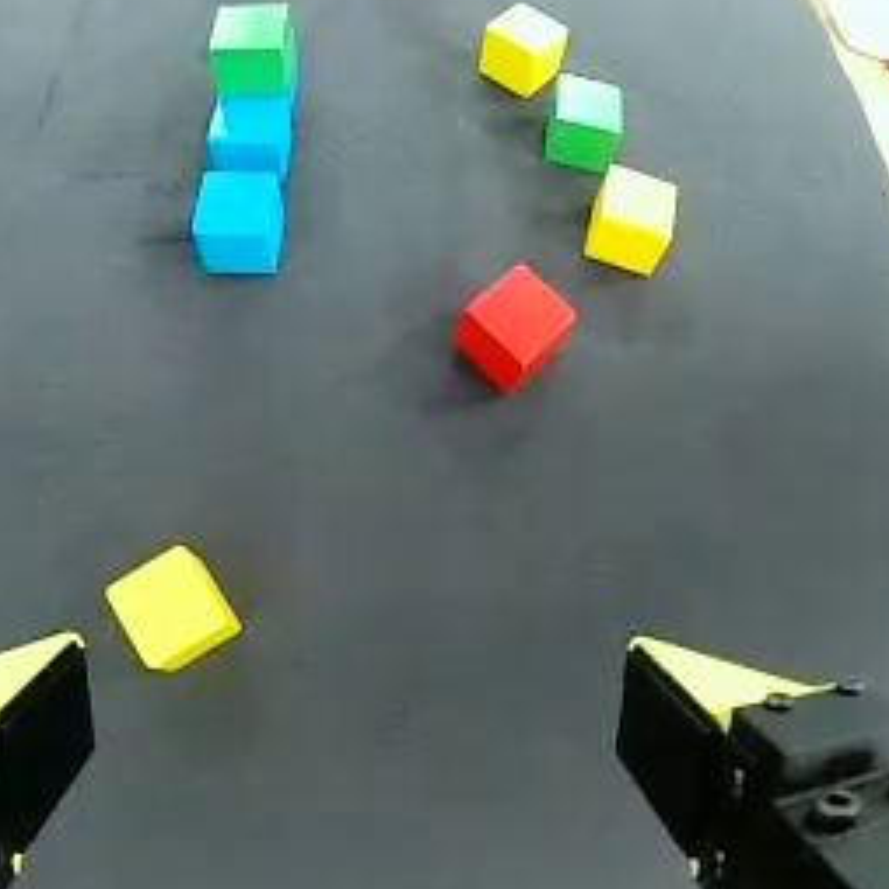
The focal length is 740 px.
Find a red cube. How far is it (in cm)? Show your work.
Location: (516, 327)
Edge pixels: (476, 364), (551, 290)
Size in the image = √((551 − 476)² + (364 − 290)²) = 105 px
Real size ≈ 3.9 cm
Depth = focal length × real size / size in the image = 740 × 3.9 / 105 = 27.5 cm
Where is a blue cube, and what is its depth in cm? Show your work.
Location: (236, 208)
Edge pixels: (239, 173), (239, 274)
Size in the image = 274 − 173 = 101 px
Real size ≈ 4.1 cm
Depth = focal length × real size / size in the image = 740 × 4.1 / 101 = 30.0 cm
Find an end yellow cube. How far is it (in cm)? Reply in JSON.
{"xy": [523, 47], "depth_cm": 31.4}
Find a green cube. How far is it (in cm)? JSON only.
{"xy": [586, 110], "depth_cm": 29.8}
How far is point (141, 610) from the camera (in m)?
0.221
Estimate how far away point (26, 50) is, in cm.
36.2
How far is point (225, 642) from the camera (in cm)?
24.3
